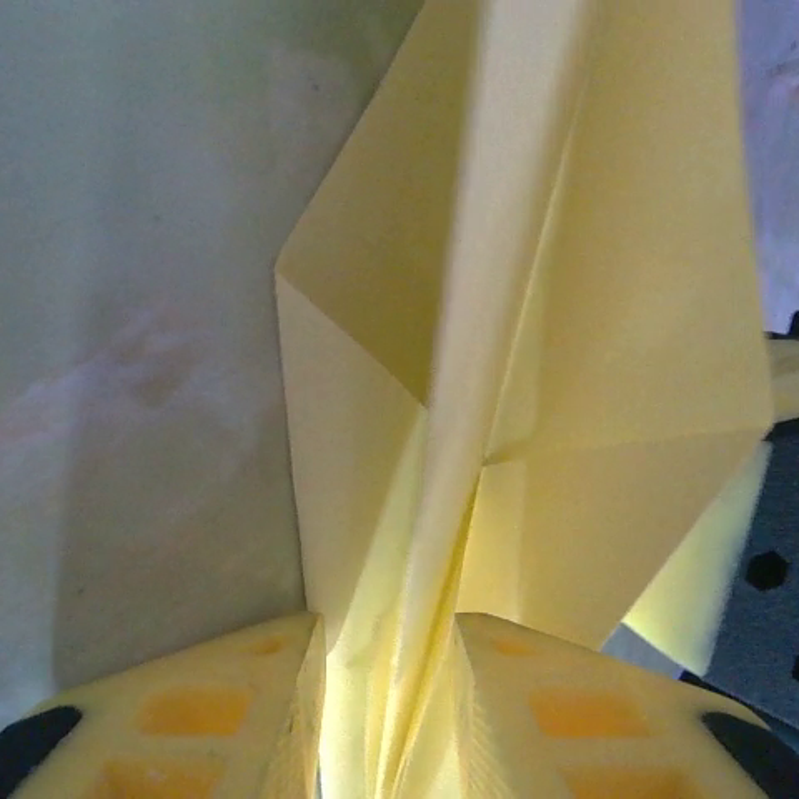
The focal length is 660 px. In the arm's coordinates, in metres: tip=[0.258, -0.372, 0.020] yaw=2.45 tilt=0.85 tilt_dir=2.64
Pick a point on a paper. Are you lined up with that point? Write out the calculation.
Paper: at (546, 300)
Spot straight below the gripper: (387, 603)
Error right in the image ≈ 0.024 m
Error up in the image ≈ 0.042 m
Image right, in the arm's axes = (cos(yaw), sin(yaw)) = (cos(2.45), sin(2.45)) = (-0.770, 0.638)
Image up, in the arm's axes = (-sin(yaw), cos(yaw)) = (-0.638, -0.770)
Move = error right × image right + error up × image up = 0.024 × (-0.770, 0.638) + 0.042 × (-0.638, -0.770) = (-0.045, -0.017) m
New position = tip + move = (0.258, -0.372) + (-0.045, -0.017) = (0.213, -0.389) m
Distance to move = √((-0.045)² + (-0.017)²) = 0.048 m
Lined up (within 0.02 m)? 0.048 ≥ 0.02, so no
